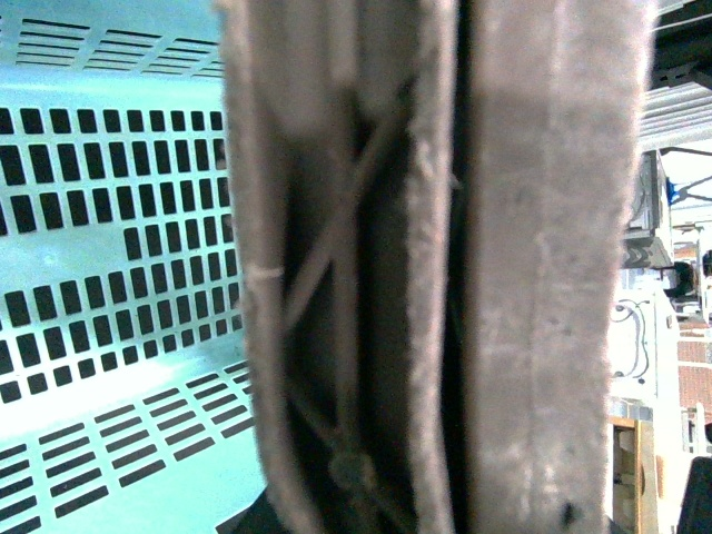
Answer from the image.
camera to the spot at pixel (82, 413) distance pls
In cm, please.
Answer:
27.6 cm
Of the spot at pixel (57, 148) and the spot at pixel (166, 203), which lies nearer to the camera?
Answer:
the spot at pixel (57, 148)
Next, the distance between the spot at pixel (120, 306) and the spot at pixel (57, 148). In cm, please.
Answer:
9.9 cm
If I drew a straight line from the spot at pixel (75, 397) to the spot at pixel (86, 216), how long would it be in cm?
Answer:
11.3 cm
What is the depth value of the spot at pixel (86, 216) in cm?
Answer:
25.9 cm
